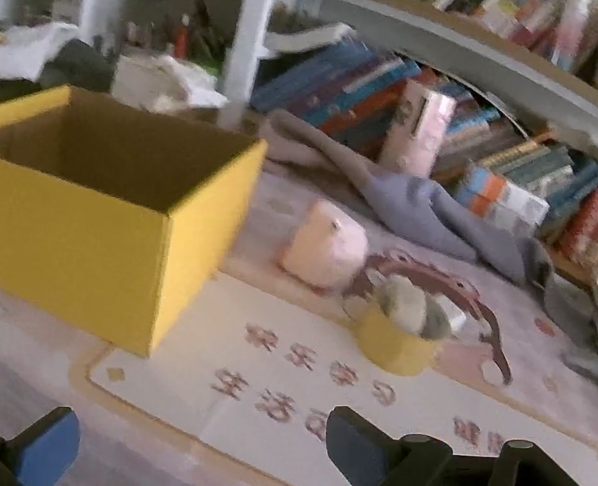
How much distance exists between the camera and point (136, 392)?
0.298 metres

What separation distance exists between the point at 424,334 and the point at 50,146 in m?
0.444

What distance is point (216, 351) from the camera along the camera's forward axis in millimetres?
360

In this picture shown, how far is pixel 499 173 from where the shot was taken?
772 millimetres

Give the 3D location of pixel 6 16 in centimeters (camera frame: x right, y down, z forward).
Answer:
(-77.2, -67.7, 103.9)

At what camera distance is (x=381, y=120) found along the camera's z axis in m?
0.806

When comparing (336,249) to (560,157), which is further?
(560,157)

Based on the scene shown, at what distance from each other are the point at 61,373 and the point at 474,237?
23.49 inches

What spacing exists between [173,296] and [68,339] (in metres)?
0.087

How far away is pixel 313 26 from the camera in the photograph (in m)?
0.965

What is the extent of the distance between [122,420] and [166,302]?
0.091 m

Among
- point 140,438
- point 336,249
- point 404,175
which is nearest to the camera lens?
point 140,438

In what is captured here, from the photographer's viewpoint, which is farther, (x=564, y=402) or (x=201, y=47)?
(x=201, y=47)

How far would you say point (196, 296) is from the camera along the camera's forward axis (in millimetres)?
409

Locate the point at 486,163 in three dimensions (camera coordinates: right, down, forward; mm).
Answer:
(327, -141, 766)

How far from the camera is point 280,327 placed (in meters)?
0.413

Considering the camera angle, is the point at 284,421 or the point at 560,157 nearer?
the point at 284,421

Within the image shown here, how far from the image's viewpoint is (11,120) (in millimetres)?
393

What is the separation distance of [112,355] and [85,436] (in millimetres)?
68

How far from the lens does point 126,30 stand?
98.9 centimetres

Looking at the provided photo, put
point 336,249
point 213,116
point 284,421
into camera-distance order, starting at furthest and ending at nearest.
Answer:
point 213,116 > point 336,249 > point 284,421

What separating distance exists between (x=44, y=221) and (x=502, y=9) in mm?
756

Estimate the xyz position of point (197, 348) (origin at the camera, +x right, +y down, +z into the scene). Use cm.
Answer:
(-7.8, 8.2, 35.7)
